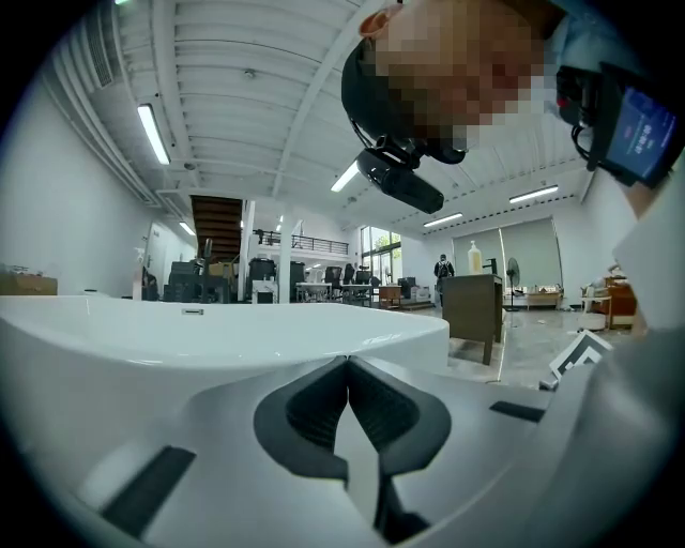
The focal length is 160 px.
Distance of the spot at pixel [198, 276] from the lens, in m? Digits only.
2.11

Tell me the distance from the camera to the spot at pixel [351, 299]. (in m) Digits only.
4.17

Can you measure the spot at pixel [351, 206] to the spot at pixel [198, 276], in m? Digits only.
3.59

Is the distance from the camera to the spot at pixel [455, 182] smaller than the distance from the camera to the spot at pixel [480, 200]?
Yep

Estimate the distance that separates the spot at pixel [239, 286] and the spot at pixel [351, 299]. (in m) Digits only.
2.67

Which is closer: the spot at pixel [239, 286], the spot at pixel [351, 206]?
spot at pixel [239, 286]

